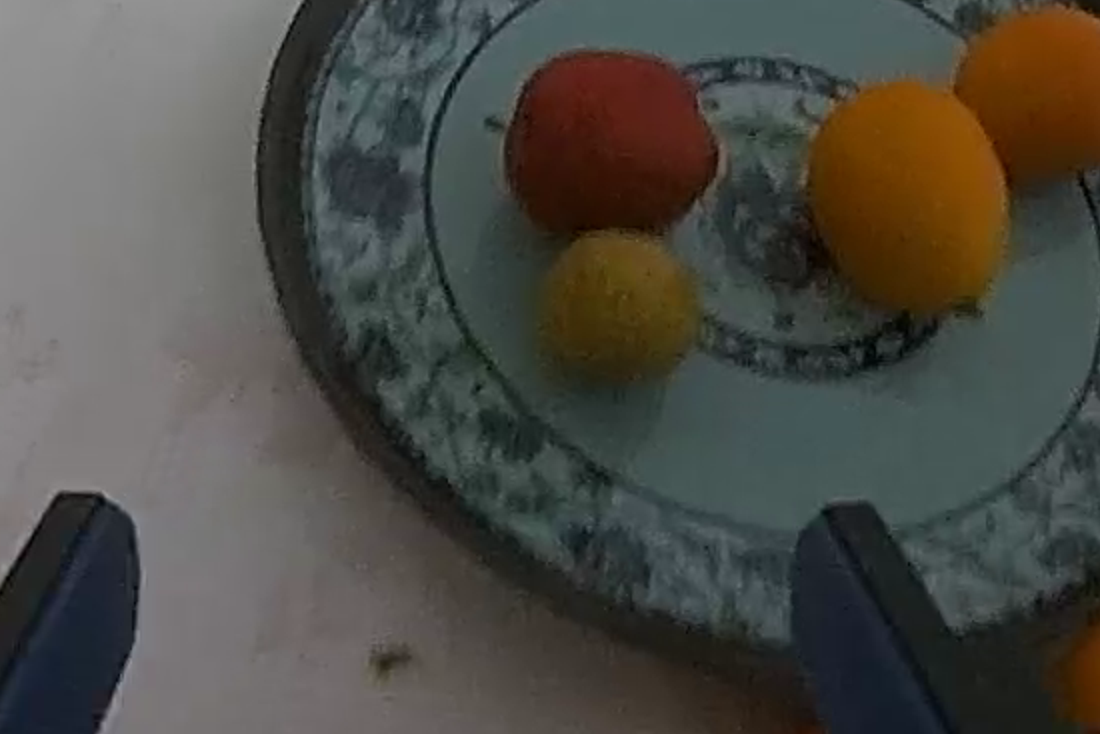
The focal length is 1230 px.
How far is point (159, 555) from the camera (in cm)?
16.8
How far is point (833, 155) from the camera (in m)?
0.185
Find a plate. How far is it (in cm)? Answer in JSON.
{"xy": [371, 117], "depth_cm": 20.6}
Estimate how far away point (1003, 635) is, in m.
0.149
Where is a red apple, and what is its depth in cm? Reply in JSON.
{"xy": [615, 141], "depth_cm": 18.0}
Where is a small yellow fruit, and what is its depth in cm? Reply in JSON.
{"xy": [621, 307], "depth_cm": 16.9}
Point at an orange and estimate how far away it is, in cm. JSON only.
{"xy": [911, 191], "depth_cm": 17.8}
